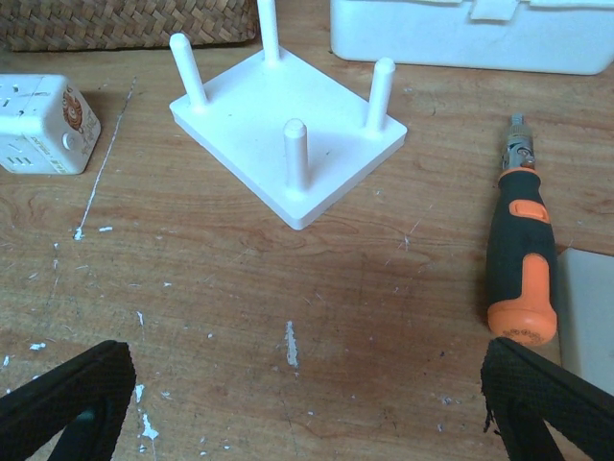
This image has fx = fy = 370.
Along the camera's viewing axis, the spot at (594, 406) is 60 mm out.
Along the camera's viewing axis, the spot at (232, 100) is 310 mm out.
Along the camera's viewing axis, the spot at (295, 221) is 254 mm out.
